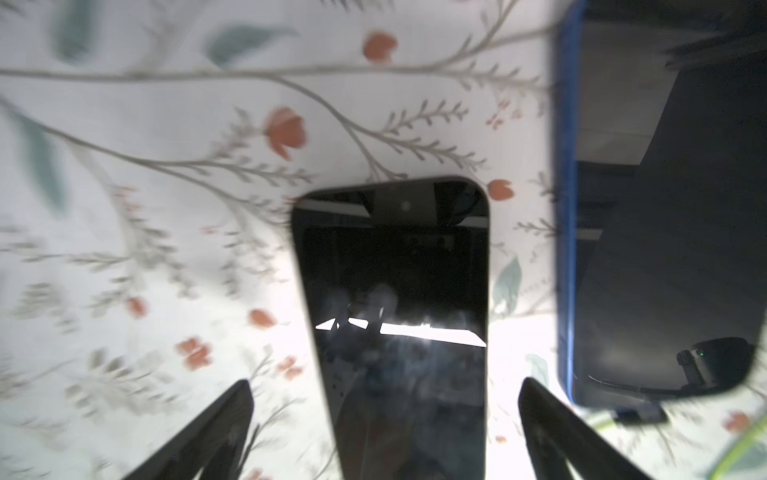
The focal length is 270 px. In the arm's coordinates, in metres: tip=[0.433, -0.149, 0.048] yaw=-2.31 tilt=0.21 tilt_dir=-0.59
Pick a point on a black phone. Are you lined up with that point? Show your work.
Black phone: at (394, 311)
Spot straight below the gripper: (384, 347)
Error right in the image ≈ 0.004 m
Error up in the image ≈ 0.017 m
Image right, in the arm's axes = (cos(yaw), sin(yaw)) = (cos(-2.31), sin(-2.31)) = (-0.674, -0.739)
Image up, in the arm's axes = (-sin(yaw), cos(yaw)) = (0.739, -0.674)
Move = error right × image right + error up × image up = 0.004 × (-0.674, -0.739) + 0.017 × (0.739, -0.674) = (0.010, -0.014) m
New position = tip + move = (0.433, -0.149) + (0.010, -0.014) = (0.443, -0.163) m
Length of the move = √(0.010² + (-0.014)²) = 0.017 m
Lined up (within 0.02 m)? 0.017 < 0.02, so yes
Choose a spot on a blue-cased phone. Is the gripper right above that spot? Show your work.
Blue-cased phone: at (664, 249)
Spot straight below the gripper: (384, 347)
Error right in the image ≈ 0.098 m
Error up in the image ≈ 0.046 m
Image right, in the arm's axes = (cos(yaw), sin(yaw)) = (cos(-2.31), sin(-2.31)) = (-0.674, -0.739)
Image up, in the arm's axes = (-sin(yaw), cos(yaw)) = (0.739, -0.674)
Move = error right × image right + error up × image up = 0.098 × (-0.674, -0.739) + 0.046 × (0.739, -0.674) = (-0.032, -0.103) m
New position = tip + move = (0.433, -0.149) + (-0.032, -0.103) = (0.401, -0.252) m
Length of the move = √((-0.032)² + (-0.103)²) = 0.108 m
Lined up (within 0.02 m)? 0.108 ≥ 0.02, so no
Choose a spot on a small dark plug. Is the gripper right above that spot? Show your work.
Small dark plug: at (634, 415)
Spot straight below the gripper: (384, 347)
Error right in the image ≈ 0.111 m
Error up in the image ≈ -0.028 m
Image right, in the arm's axes = (cos(yaw), sin(yaw)) = (cos(-2.31), sin(-2.31)) = (-0.674, -0.739)
Image up, in the arm's axes = (-sin(yaw), cos(yaw)) = (0.739, -0.674)
Move = error right × image right + error up × image up = 0.111 × (-0.674, -0.739) + (-0.028) × (0.739, -0.674) = (-0.096, -0.063) m
New position = tip + move = (0.433, -0.149) + (-0.096, -0.063) = (0.337, -0.212) m
Length of the move = √((-0.096)² + (-0.063)²) = 0.115 m
Lined up (within 0.02 m)? 0.115 ≥ 0.02, so no
